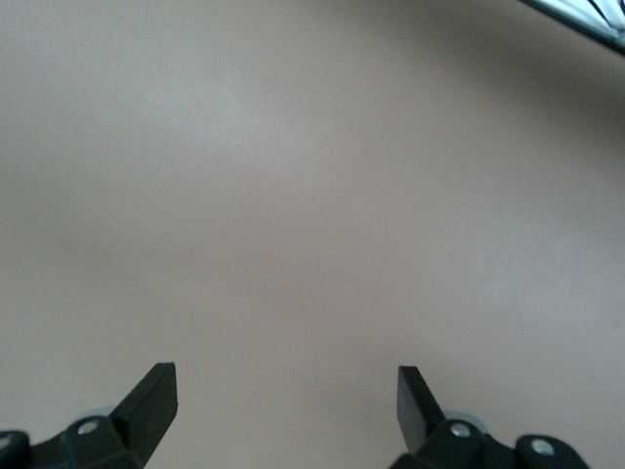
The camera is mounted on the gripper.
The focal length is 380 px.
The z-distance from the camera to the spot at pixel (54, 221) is 51.1 centimetres.
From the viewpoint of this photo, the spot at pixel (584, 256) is 47.6 centimetres away.
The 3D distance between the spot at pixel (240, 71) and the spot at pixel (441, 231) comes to 33.1 centimetres.
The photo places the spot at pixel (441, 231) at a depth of 48.4 centimetres.
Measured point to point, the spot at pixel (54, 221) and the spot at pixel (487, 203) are 57.7 centimetres apart.
